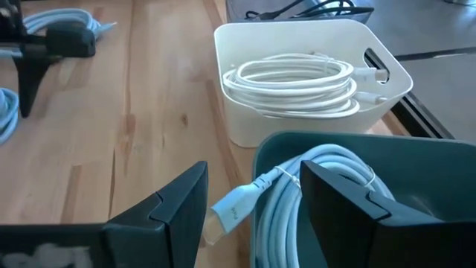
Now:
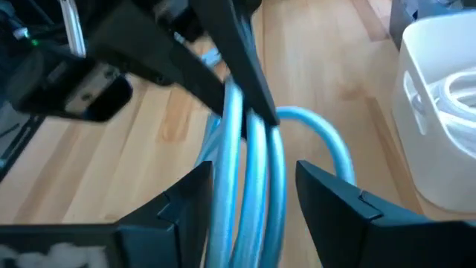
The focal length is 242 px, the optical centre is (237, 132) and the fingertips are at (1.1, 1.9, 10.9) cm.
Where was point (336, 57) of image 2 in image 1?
[188, 51]
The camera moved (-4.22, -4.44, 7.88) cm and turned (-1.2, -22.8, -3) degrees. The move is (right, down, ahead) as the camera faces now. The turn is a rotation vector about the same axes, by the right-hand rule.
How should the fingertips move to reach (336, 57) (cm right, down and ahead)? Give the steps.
In image 1: (188, 51)
Lens distortion: small
With the camera's turn undone = (188, 51) rotated by (1.2, 22.8, 3) degrees = (290, 45)
Shift in x = 290 − 336 = -46 px
Pixels from centre = 290 − 237 = 53 px
Depth = (focal length × move right − pixels from centre × move ahead) ÷ shift = (242 × (-4.22) − 53 × 7.88) ÷ (-46) = (-1021.24 − 417.64) ÷ (-46) = -1438.88 ÷ (-46) = 31.3 cm
Right of the camera ≈ 13.0 cm
Down from the camera ≈ -9.8 cm
Offset = (right, down, depth) − fingertips = (13.0, -9.8, 31.3) − (1.1, 1.9, 10.9) = (11.9, -11.7, 20.4) cm
Would the fingertips close on that exact spot? no
